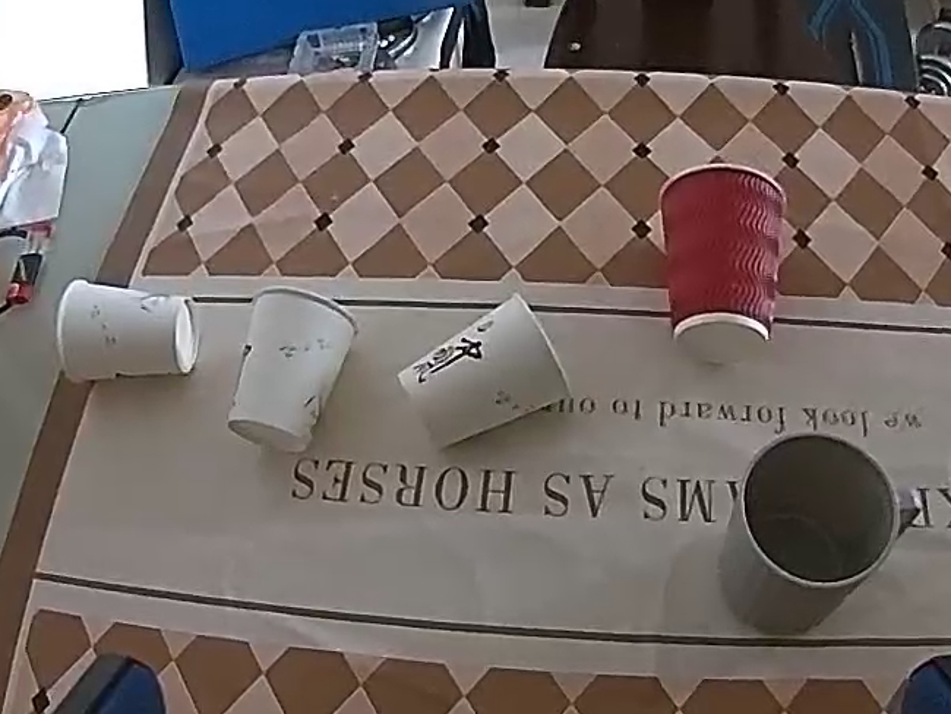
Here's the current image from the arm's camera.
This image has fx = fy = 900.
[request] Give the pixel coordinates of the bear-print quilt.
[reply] This image doesn't seem to have a bear-print quilt in it.
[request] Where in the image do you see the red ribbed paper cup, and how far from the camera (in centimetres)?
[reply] (723, 267), 55.8 cm
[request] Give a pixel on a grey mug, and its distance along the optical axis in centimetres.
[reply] (808, 530), 49.6 cm
